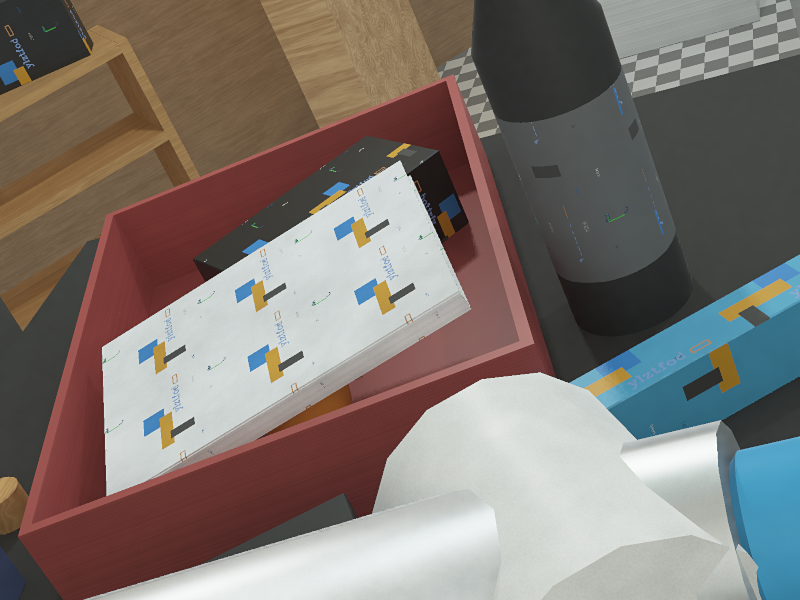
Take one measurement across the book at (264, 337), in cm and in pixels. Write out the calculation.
Real span ~ 23.5 cm
Opposite edges: (105, 434), (436, 234)
Span in pixels = sqrt((436 - 105)**2 + (434 - 234)**2) = 387 px
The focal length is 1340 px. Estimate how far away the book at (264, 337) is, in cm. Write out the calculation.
Depth = focal length * real span / span in pixels = 1340 * 23.5 / 387 = 81.4 cm
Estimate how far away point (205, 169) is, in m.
3.635
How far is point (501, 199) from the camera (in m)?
1.002
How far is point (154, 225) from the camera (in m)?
1.076
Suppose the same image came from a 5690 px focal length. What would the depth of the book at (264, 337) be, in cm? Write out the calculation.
Depth = focal length * real span / span in pixels = 5690 * 23.5 / 387 = 345.5 cm
